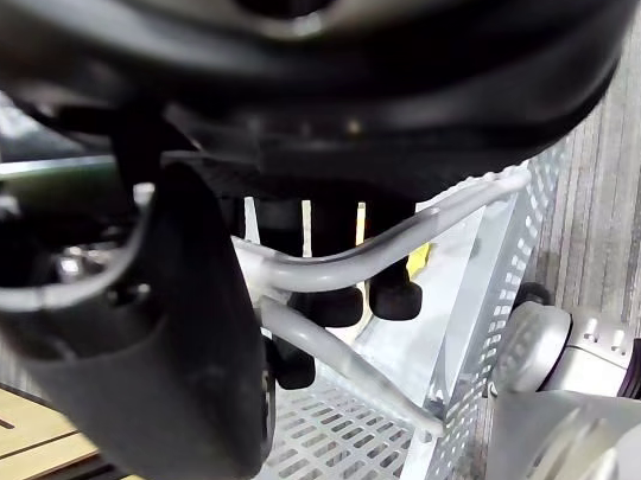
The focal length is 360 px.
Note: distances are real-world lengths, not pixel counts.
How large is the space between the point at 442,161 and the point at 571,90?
2.2 centimetres

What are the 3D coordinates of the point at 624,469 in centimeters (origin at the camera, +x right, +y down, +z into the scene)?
(10.4, 7.9, 11.2)

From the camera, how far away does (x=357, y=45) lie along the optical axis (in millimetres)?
44

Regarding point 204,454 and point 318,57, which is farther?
point 204,454

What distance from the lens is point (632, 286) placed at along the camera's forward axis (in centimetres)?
53.7

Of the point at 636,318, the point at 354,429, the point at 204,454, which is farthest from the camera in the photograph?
the point at 636,318

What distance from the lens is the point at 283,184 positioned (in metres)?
0.072

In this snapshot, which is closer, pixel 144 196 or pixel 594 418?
pixel 144 196

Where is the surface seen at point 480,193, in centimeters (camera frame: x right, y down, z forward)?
(5.3, -1.5, 11.8)

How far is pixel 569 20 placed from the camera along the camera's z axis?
0.044 m

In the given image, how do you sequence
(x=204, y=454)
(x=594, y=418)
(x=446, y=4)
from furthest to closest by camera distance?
(x=594, y=418) → (x=204, y=454) → (x=446, y=4)

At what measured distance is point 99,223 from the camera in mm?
48

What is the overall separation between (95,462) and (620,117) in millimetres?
1092

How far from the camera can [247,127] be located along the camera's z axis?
0.051m

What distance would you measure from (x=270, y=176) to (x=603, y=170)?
69.3 centimetres

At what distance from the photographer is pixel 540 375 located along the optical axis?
239mm

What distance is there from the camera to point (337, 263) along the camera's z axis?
0.097 metres

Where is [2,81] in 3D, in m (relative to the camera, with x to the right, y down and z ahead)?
(-0.036, -0.018, 0.044)

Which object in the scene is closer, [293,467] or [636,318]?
[293,467]

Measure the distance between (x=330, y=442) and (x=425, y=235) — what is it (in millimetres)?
242

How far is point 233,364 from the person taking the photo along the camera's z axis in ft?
0.211

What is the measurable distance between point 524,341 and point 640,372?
0.070m
